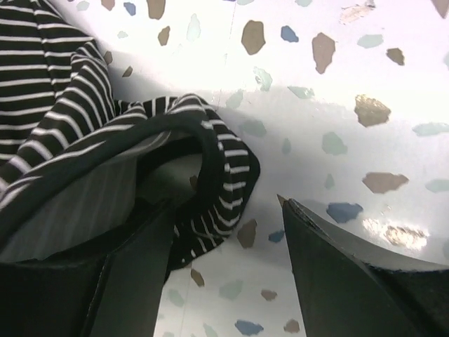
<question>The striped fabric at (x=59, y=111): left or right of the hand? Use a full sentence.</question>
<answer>The side of the gripper that the striped fabric at (x=59, y=111) is on is the left.</answer>
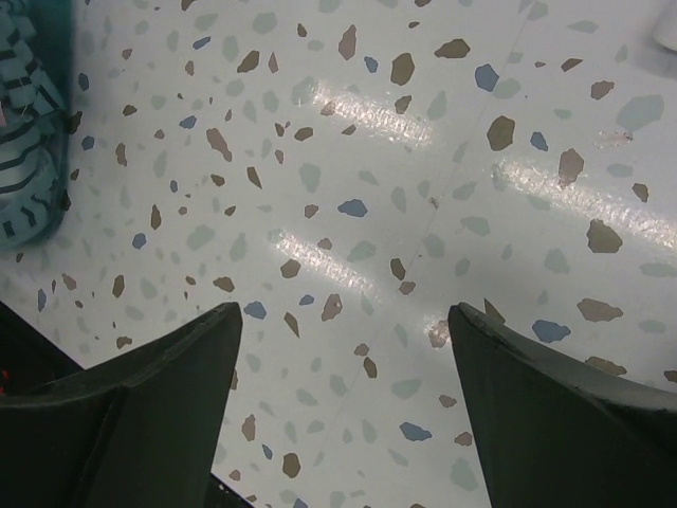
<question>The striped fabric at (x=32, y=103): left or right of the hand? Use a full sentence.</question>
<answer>The side of the gripper that the striped fabric at (x=32, y=103) is on is the left.</answer>
